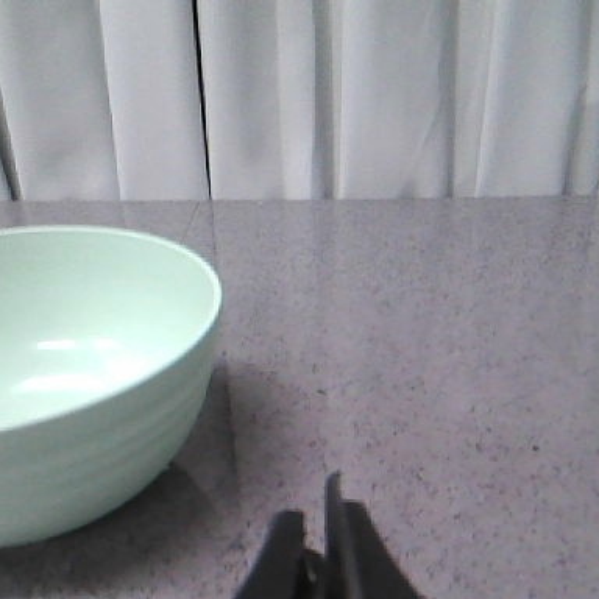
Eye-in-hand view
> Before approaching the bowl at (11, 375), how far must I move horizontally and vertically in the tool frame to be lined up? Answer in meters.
Go 0.171 meters left and 0.090 meters down.
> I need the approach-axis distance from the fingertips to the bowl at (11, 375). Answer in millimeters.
About 302 millimeters.
